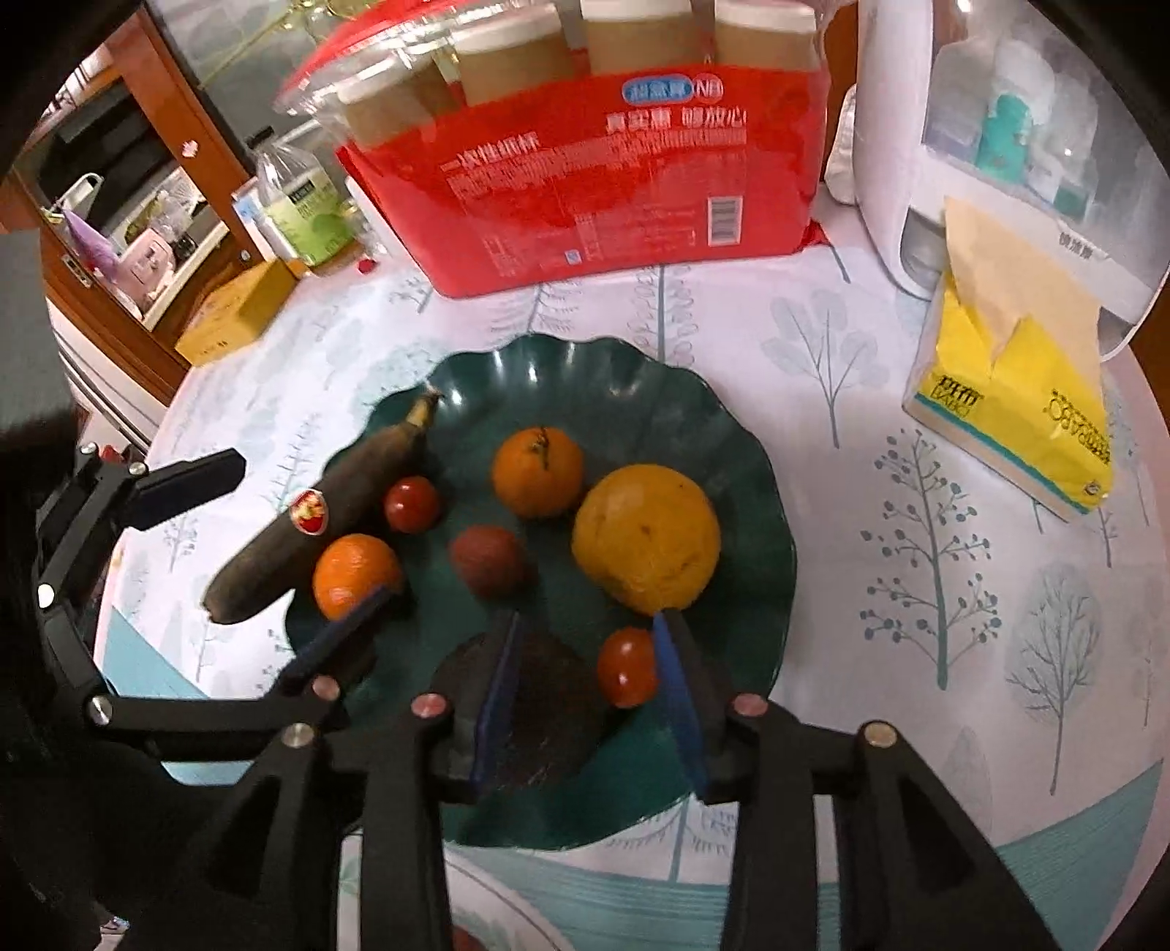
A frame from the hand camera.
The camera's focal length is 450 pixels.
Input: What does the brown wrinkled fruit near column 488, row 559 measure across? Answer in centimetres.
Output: About 2.7 cm, judging by the image.
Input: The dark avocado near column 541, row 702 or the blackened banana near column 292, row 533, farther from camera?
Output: The more distant is the blackened banana.
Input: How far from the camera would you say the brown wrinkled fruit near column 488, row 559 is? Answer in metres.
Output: 0.158 m or so.
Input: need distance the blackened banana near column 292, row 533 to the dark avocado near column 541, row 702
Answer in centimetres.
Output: It's about 14.4 cm.
